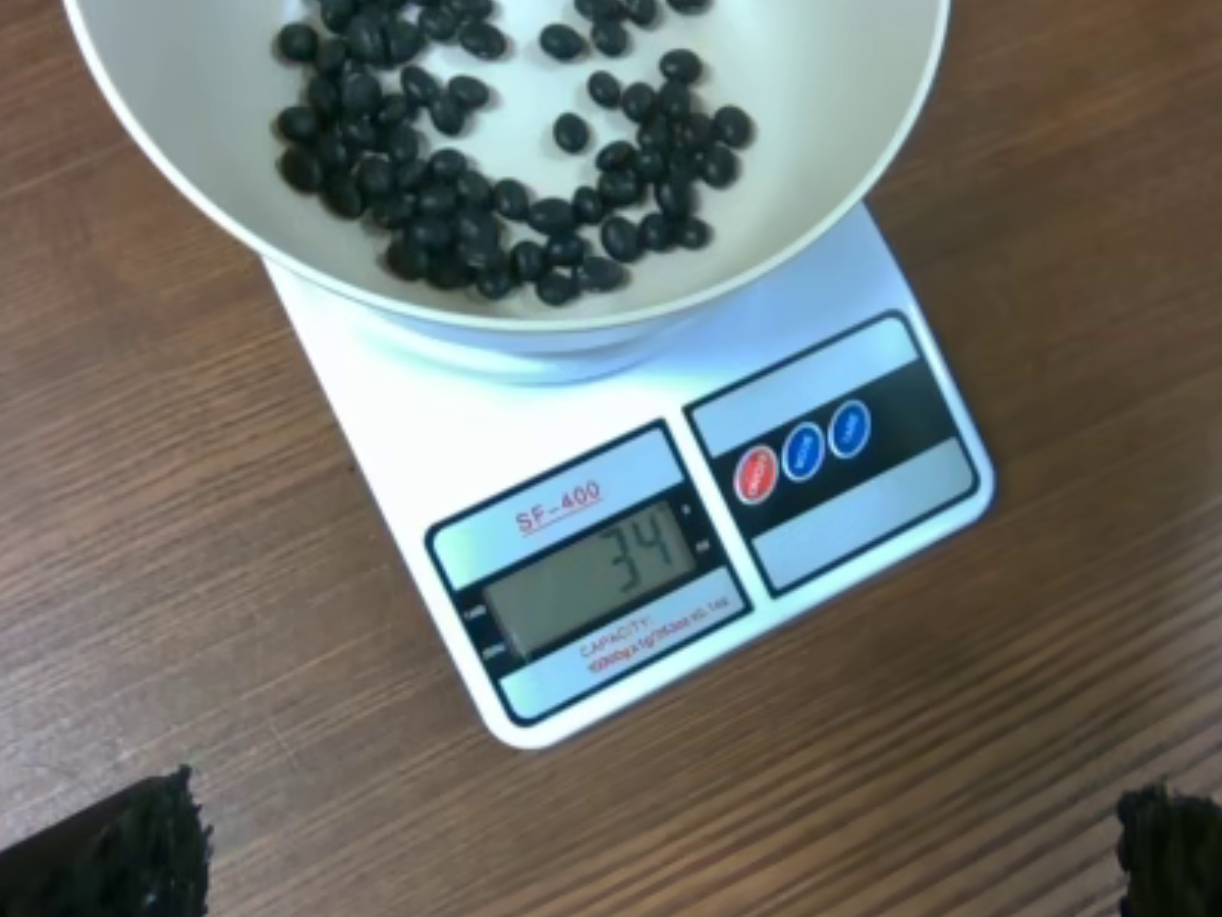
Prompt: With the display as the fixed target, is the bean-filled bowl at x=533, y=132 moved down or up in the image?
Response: down

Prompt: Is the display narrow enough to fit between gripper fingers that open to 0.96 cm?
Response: no

